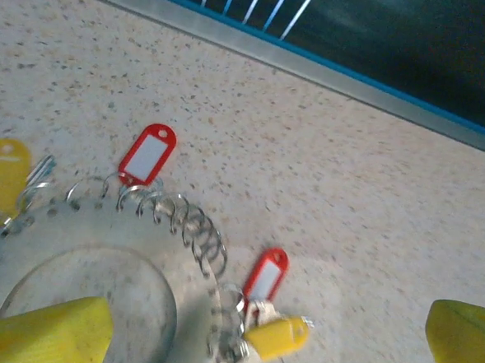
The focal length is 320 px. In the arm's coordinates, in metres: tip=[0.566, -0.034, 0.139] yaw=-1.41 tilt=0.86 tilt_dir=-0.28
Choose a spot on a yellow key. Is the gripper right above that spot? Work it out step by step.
Yellow key: pixel (276, 337)
Where the gripper would land: (181, 300)
Gap right in the image ≈ 0.063 m
Gap up in the image ≈ -0.023 m
Image right, in the arm's axes = (cos(yaw), sin(yaw)) = (cos(-1.41), sin(-1.41)) = (0.160, -0.987)
Image up, in the arm's axes = (-sin(yaw), cos(yaw)) = (0.987, 0.160)
Move = gap right × image right + gap up × image up = 0.063 × (0.160, -0.987) + (-0.023) × (0.987, 0.160) = (-0.013, -0.066) m
New position = tip + move = (0.566, -0.034) + (-0.013, -0.066) = (0.553, -0.100) m
Length of the move = √((-0.013)² + (-0.066)²) = 0.067 m
Lined up (within 0.02 m)? 0.067 ≥ 0.02, so no
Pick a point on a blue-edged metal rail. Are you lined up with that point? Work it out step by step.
Blue-edged metal rail: pixel (346, 78)
Where the gripper would land: (181, 300)
Gap right in the image ≈ 0.139 m
Gap up in the image ≈ 0.203 m
Image right, in the arm's axes = (cos(yaw), sin(yaw)) = (cos(-1.41), sin(-1.41)) = (0.160, -0.987)
Image up, in the arm's axes = (-sin(yaw), cos(yaw)) = (0.987, 0.160)
Move = gap right × image right + gap up × image up = 0.139 × (0.160, -0.987) + 0.203 × (0.987, 0.160) = (0.223, -0.105) m
New position = tip + move = (0.566, -0.034) + (0.223, -0.105) = (0.789, -0.139) m
Length of the move = √(0.223² + (-0.105)²) = 0.246 m
Lined up (within 0.02 m)? 0.246 ≥ 0.02, so no
